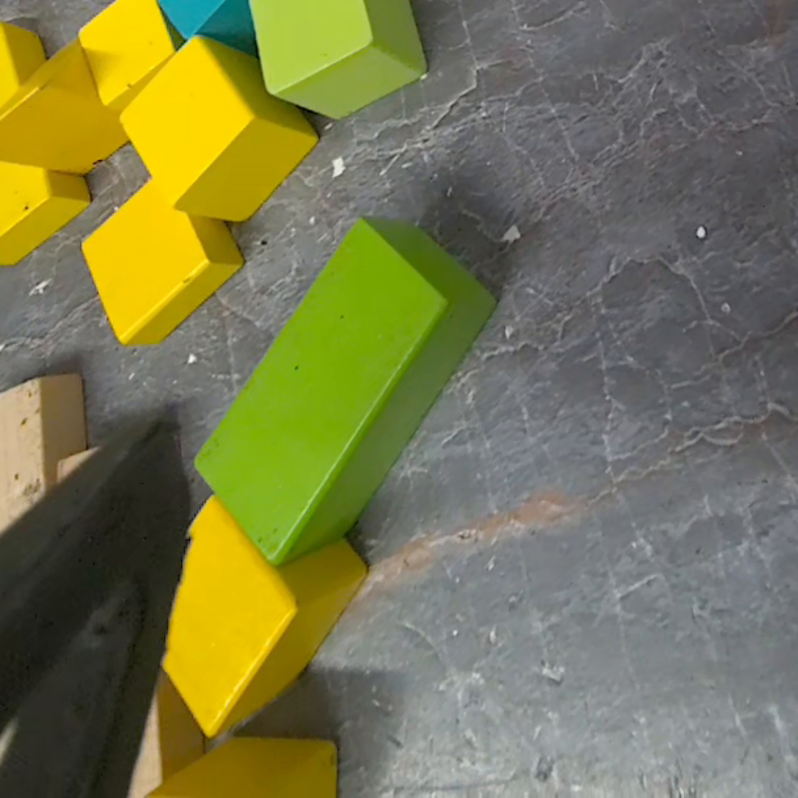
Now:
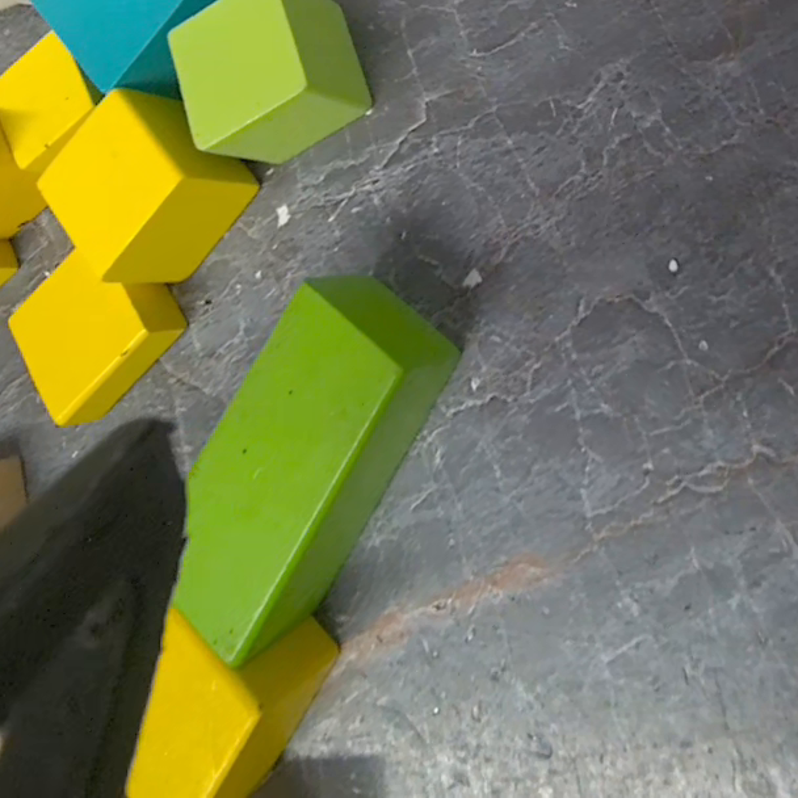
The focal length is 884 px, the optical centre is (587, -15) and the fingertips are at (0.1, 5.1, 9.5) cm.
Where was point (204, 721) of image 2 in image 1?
[244, 612]
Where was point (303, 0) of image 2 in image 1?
out of view
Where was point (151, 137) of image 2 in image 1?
[226, 80]
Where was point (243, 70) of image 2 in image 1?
[315, 23]
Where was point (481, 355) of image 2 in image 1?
[515, 305]
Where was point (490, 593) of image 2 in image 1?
[512, 527]
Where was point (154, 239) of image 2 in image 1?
[223, 173]
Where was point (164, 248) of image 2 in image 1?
[231, 184]
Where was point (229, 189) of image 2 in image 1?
[291, 137]
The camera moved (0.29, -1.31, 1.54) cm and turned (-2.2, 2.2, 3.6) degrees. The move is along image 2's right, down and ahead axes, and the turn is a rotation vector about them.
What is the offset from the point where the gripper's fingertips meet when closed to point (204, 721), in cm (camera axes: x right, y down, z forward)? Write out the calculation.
Same point in image 1: (244, 612)
Lens distortion: small
Corrected for the turn = (244, 612) rotated by (2.2, -2.2, -3.6) degrees = (253, 592)
Disparity in y = 592 − 721 = -129 px
Pixels from centre = 592 − (-15) = 607 px
Depth = (focal length × move down − pixels from centre × move ahead) ÷ disparity = (884 × (-1.31) − 607 × 1.54) ÷ (-129) = (-1158.04 − 934.78) ÷ (-129) = -2092.82 ÷ (-129) = 16.2 cm
Right of the camera ≈ -7.1 cm
Down from the camera ≈ 12.6 cm
From the fingertips = (right, down, depth) − fingertips = (-7.1, 12.6, 16.2) − (0.1, 5.1, 9.5) = (-7.2, 7.5, 6.7) cm
Would closing now pinch that exact spot? no
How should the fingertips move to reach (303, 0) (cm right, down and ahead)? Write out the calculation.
Same point in image 1: out of view, so can't triangulate
Depth by eye ≈ 21.1 cm
Right of the camera = (x − centre x) × depth ÷ focal length = (303 − 587) × 21.1 ÷ 884 = -6.8 cm
Down from the camera = (y − centre y) × depth ÷ focal length = (0 − (-15)) × 21.1 ÷ 884 = 0.4 cm
From the fingertips = (right, down, depth) − fingertips = (-6.8, 0.4, 21.1) − (0.1, 5.1, 9.5) = (-6.9, -4.7, 11.6) cm
Would closing now pinch that exact spot? no
